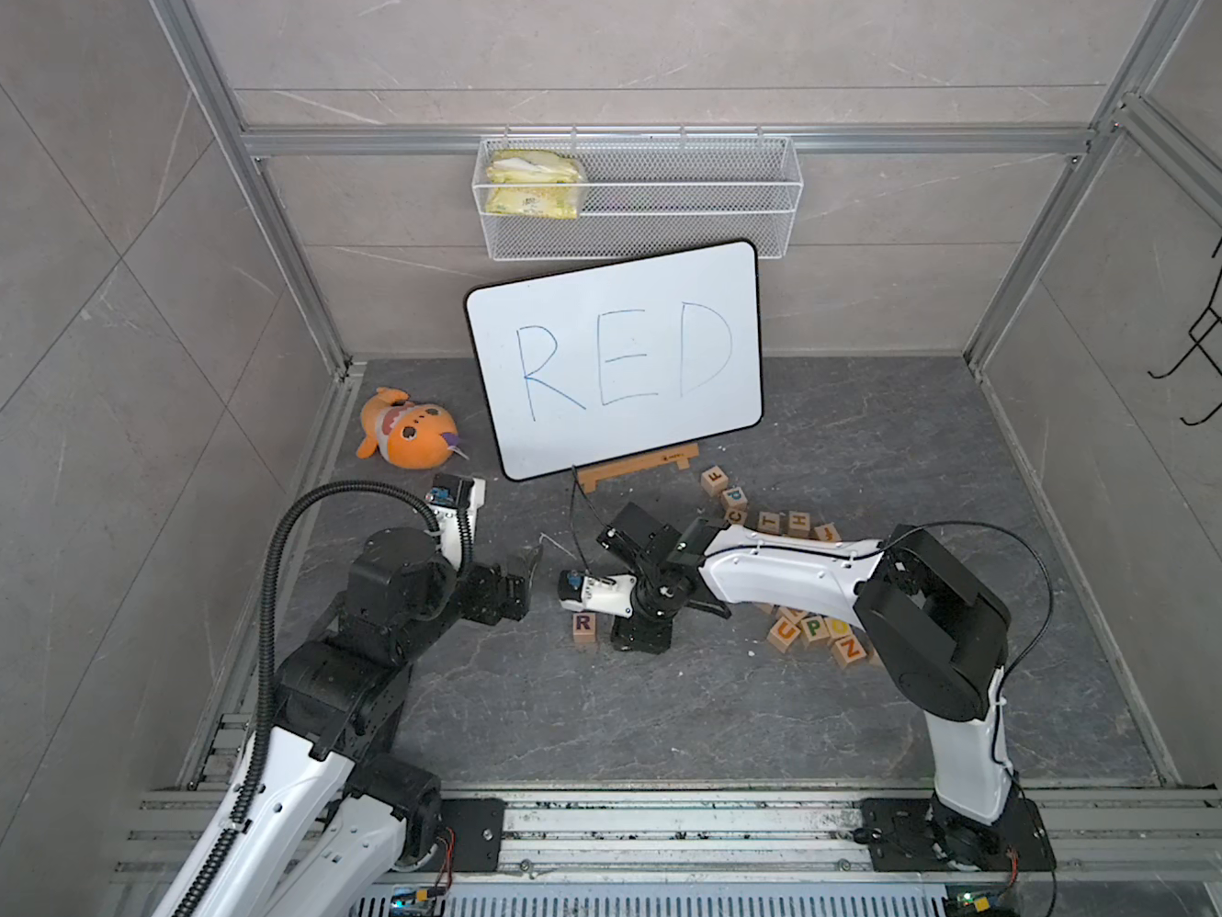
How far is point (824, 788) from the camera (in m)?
0.797
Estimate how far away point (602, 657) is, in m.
0.886
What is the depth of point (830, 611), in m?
0.566
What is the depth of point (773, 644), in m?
0.886
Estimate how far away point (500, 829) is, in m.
0.756
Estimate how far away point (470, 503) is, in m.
0.644
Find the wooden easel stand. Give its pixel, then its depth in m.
(683, 457), 1.040 m
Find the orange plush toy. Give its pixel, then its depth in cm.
(414, 435), 101.2 cm
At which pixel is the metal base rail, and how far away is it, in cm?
(493, 848), 74.5 cm
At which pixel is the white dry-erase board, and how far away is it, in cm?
(593, 365), 95.3 cm
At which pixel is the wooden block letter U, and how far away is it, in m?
(784, 633), 0.875 m
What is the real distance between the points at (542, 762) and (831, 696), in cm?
37.0
